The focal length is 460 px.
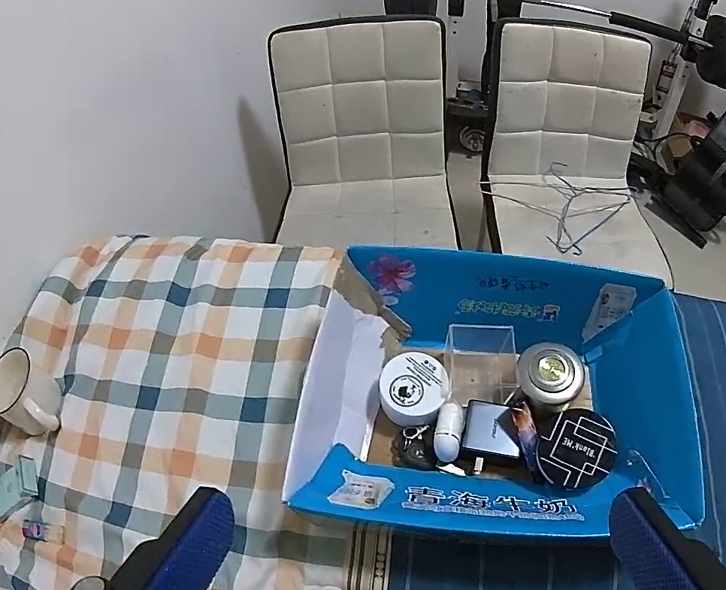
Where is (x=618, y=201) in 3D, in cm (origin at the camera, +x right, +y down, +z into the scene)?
(65.6, -26.5, 105.8)

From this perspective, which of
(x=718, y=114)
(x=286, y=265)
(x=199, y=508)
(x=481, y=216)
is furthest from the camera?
(x=718, y=114)

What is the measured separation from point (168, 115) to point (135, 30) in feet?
0.70

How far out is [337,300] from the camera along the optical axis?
440 millimetres

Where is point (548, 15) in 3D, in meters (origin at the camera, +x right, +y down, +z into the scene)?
(0.713, -1.196, 1.556)

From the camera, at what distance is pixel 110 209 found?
0.74 metres

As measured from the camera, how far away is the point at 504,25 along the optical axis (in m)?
0.86

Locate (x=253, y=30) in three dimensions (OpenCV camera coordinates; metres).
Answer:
(-0.318, -0.737, 1.106)

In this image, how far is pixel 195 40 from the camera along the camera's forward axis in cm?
87.2

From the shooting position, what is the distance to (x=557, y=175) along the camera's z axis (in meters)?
1.12

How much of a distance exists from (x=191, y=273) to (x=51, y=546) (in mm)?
406

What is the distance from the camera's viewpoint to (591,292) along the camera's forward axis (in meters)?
0.43

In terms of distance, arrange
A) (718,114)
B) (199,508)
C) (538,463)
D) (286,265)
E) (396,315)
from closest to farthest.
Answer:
(199,508)
(538,463)
(396,315)
(286,265)
(718,114)

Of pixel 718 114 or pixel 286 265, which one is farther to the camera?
pixel 718 114

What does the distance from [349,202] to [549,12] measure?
129.5 cm

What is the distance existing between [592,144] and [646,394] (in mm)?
896

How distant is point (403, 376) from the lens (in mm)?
444

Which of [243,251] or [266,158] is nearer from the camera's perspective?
[243,251]

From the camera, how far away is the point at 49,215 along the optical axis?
0.59m

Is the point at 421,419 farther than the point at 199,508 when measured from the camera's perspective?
Yes

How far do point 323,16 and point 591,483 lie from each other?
174.8 centimetres

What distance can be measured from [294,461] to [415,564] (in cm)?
15.5

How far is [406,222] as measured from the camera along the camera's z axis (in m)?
1.07
